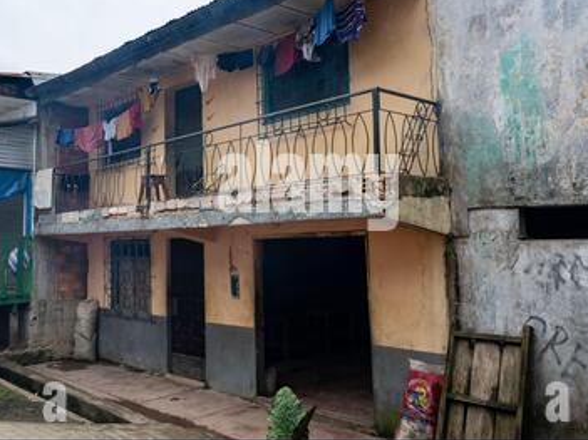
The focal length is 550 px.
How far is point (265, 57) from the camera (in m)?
8.586
